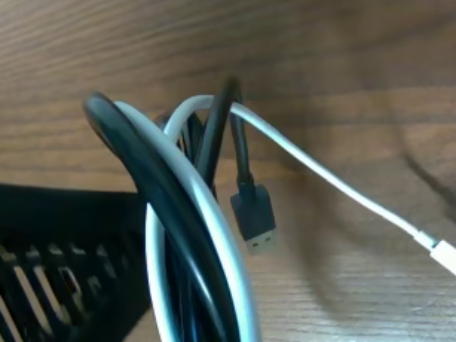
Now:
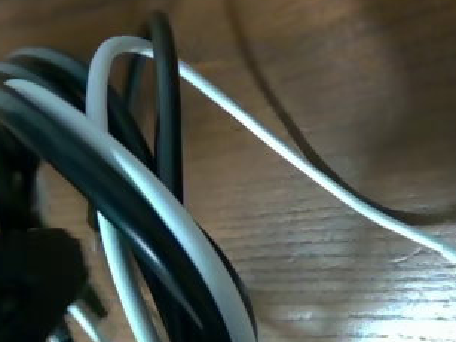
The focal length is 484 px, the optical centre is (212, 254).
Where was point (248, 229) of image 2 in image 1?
[313, 280]
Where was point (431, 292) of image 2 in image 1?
[435, 331]
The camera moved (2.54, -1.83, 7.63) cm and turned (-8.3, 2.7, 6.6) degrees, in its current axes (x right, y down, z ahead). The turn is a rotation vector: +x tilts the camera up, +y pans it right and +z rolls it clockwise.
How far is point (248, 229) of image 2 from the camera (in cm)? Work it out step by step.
Same point in image 1: (313, 280)
Lens distortion: small
Without the rotation = (313, 280) rotated by (8.3, -2.7, -6.6) degrees = (288, 200)
Disparity in x = 288 − 248 = 40 px
Pixels from centre = 288 − 212 = 76 px
Depth = (focal length × move right − pixels from centre × move ahead) / disparity = (484 × 2.54 − 76 × 7.63) / 40 = (1229.36 − 579.88) / 40 = 649.48 / 40 = 16.2 cm
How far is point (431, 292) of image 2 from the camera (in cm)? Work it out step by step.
Same point in image 1: (435, 331)
Lens distortion: small
Without the rotation = (435, 331) rotated by (8.3, -2.7, -6.6) degrees = (409, 236)
Disparity in y = 236 − 292 = -56 px
Pixels from centre = 236 − 254 = -18 px
Depth = (focal length × move down − pixels from centre × move ahead) / disparity = (484 × (-1.83) − (-18) × 7.63) / (-56) = (-885.72 − (-137.34)) / (-56) = -748.38 / (-56) = 13.4 cm
